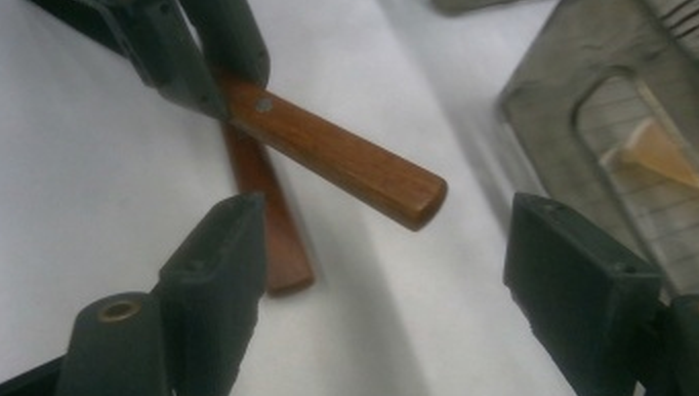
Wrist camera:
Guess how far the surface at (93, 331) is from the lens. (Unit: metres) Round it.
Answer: Somewhere near 0.06 m.
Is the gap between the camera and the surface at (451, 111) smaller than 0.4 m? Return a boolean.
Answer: True
